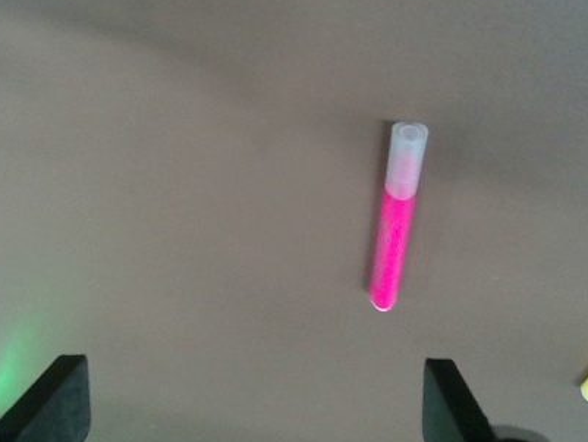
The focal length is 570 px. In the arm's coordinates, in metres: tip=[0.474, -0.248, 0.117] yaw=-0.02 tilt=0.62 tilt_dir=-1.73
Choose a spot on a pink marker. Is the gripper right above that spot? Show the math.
Pink marker: pixel (393, 222)
Spot straight below the gripper: (294, 139)
Gap right in the image ≈ 0.049 m
Gap up in the image ≈ -0.044 m
Image right, in the arm's axes = (cos(yaw), sin(yaw)) = (cos(-0.02), sin(-0.02)) = (1.000, -0.020)
Image up, in the arm's axes = (-sin(yaw), cos(yaw)) = (0.020, 1.000)
Move = gap right * image right + gap up * image up = 0.049 * (1.000, -0.020) + (-0.044) * (0.020, 1.000) = (0.048, -0.045) m
New position = tip + move = (0.474, -0.248) + (0.048, -0.045) = (0.522, -0.293) m
Length of the move = sqrt(0.048^2 + (-0.045)^2) = 0.066 m
Lined up (within 0.02 m)? 0.066 >= 0.02, so no
